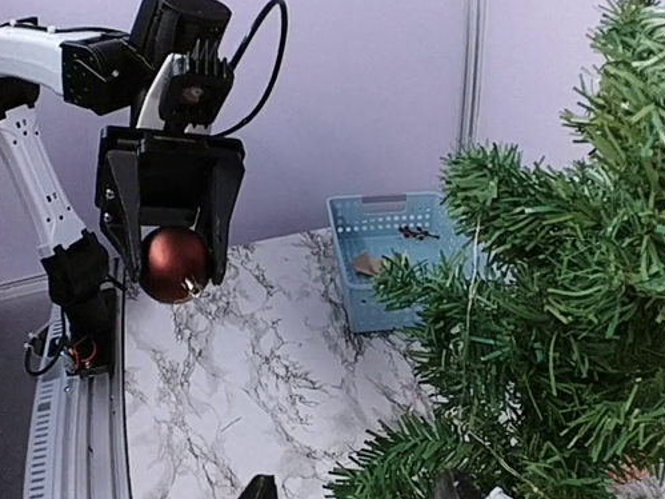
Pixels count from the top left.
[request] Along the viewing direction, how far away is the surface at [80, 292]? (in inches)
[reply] 21.3 inches.
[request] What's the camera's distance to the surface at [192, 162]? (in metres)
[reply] The camera is 0.287 metres from the surface at [192, 162].
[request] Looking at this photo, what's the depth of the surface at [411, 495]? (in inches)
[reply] 8.0 inches or so.
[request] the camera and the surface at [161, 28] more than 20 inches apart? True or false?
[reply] False.
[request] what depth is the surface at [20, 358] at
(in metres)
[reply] Roughly 0.558 metres from the viewpoint.
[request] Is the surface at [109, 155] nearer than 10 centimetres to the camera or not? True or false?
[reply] False.
